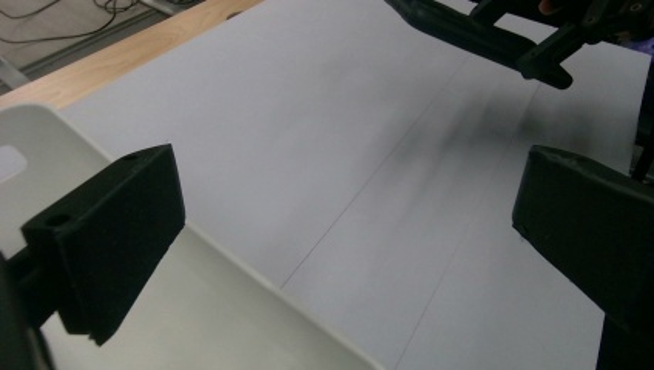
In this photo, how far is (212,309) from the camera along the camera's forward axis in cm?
22.7

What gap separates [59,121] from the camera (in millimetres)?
205

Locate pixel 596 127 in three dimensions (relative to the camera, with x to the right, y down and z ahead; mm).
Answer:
(298, -65, 368)

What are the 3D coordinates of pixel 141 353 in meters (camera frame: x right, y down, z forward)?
(-0.117, 0.106, 0.209)

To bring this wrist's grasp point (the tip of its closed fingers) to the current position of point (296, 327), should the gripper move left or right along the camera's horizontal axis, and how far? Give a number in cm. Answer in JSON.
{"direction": "left", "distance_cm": 1.9}

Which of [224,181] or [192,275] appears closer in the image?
[192,275]

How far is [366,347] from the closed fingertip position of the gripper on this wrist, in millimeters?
161

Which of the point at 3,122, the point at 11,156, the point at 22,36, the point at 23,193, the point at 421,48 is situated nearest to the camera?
the point at 3,122

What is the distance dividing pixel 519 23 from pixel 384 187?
1.250 ft

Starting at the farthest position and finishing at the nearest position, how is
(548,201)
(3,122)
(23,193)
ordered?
(23,193) > (3,122) > (548,201)

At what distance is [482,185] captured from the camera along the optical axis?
0.31 metres

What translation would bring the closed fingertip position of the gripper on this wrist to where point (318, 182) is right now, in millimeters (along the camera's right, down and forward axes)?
(-12, 2, 193)

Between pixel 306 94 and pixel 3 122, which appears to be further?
pixel 306 94

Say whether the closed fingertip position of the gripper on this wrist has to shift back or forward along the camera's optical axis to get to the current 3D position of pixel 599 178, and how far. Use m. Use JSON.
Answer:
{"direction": "back", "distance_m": 0.041}

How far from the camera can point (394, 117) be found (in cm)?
35.7

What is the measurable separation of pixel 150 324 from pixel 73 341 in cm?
4.5

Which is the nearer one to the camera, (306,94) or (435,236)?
(435,236)

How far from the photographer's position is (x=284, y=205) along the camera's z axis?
284 millimetres

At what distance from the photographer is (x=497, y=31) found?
249 mm

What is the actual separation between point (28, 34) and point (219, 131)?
73.44 inches

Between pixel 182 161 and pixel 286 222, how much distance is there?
0.12 m

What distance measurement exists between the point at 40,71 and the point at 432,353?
181.0 cm

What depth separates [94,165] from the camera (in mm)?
224

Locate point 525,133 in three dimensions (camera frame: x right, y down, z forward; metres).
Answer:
(0.212, -0.056, 0.356)

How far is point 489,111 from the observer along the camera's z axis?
374mm

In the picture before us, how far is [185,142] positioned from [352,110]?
0.17 meters

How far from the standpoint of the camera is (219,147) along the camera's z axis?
1.046ft
